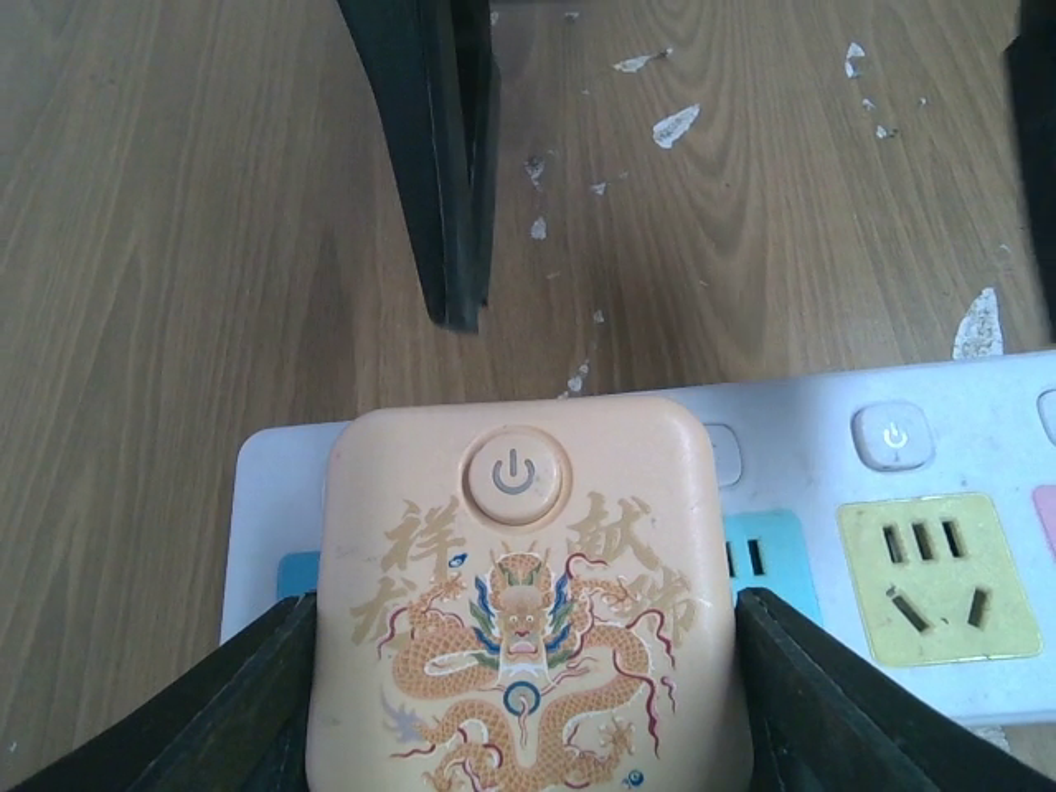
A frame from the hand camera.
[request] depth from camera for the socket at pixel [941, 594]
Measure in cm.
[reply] I'd say 13.3 centimetres.
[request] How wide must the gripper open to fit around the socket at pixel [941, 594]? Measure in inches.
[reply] About 1.3 inches across.
